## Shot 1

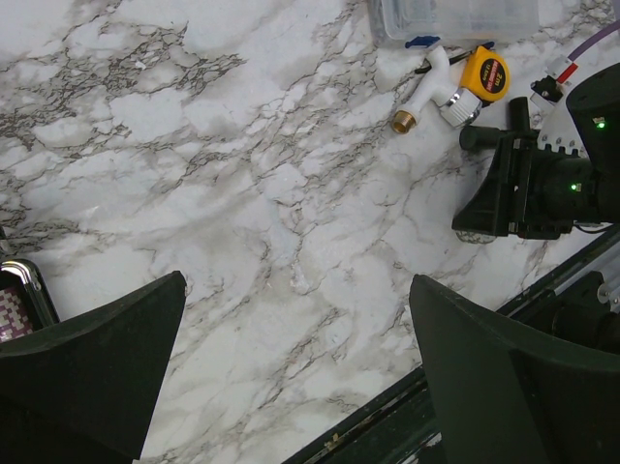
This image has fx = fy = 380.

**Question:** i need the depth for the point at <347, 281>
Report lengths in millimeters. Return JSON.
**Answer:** {"answer_mm": 403}

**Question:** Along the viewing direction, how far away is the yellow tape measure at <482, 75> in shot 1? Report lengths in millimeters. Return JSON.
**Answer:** {"answer_mm": 433}

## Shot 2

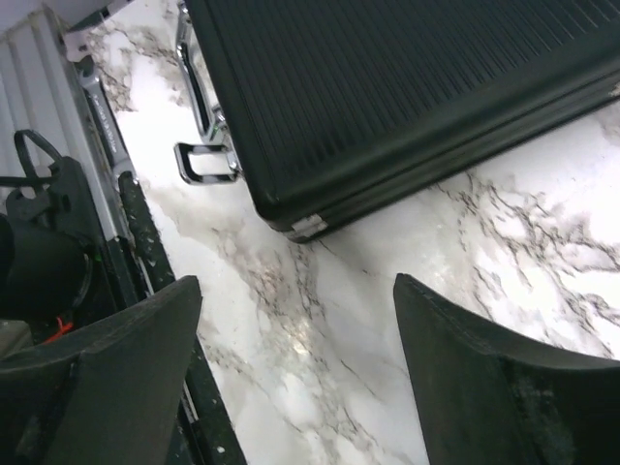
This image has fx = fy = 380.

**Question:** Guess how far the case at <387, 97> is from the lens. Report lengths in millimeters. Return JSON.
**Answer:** {"answer_mm": 176}

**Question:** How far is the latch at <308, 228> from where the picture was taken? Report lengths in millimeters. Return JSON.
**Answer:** {"answer_mm": 202}

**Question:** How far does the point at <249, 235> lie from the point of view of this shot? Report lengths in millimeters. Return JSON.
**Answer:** {"answer_mm": 248}

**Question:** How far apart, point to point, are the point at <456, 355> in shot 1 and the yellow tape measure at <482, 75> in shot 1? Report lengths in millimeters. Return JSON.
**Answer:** {"answer_mm": 425}

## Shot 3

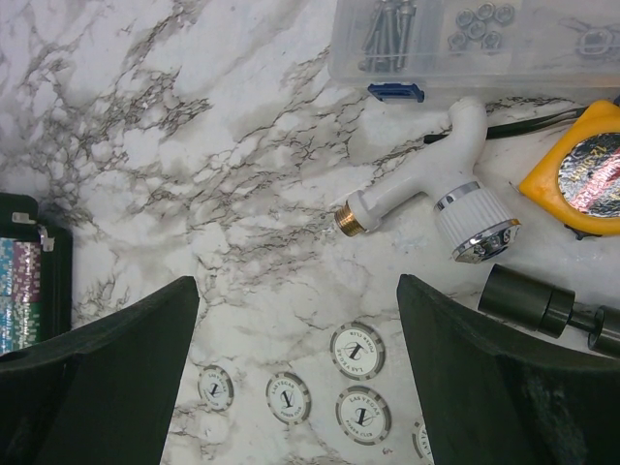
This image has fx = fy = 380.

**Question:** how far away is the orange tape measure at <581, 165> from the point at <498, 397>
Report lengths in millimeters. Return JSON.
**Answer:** {"answer_mm": 161}

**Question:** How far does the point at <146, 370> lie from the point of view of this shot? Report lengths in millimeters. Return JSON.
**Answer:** {"answer_mm": 104}

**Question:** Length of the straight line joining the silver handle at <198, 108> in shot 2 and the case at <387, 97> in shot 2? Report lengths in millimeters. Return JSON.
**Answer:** {"answer_mm": 160}

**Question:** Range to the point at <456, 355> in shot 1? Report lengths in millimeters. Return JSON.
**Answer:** {"answer_mm": 104}

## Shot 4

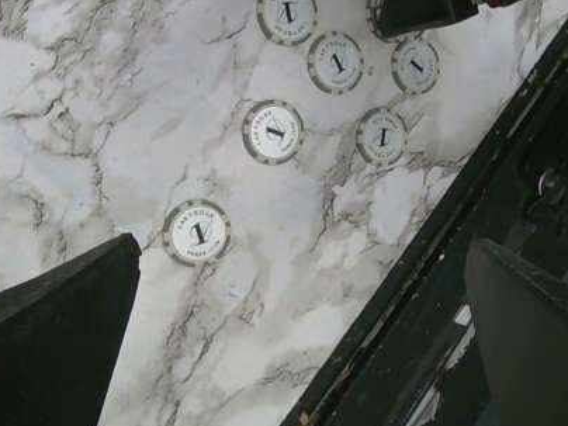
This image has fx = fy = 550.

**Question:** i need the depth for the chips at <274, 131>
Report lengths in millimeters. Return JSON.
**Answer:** {"answer_mm": 340}

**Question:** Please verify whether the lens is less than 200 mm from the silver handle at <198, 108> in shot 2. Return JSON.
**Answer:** {"answer": false}

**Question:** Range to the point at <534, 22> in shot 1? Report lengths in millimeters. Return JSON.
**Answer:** {"answer_mm": 424}

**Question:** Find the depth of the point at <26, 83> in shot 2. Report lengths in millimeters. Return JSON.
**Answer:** {"answer_mm": 356}

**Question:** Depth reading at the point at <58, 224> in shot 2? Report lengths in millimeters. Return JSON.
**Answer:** {"answer_mm": 289}

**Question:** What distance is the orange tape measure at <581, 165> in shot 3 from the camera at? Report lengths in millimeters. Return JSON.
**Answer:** {"answer_mm": 182}

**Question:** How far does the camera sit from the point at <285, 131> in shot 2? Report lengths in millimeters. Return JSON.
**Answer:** {"answer_mm": 185}

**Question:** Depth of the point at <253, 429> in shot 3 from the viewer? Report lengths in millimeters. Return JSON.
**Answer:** {"answer_mm": 313}

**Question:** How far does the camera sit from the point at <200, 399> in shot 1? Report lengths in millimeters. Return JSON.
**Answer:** {"answer_mm": 352}

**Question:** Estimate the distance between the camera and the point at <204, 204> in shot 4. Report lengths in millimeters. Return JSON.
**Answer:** {"answer_mm": 331}

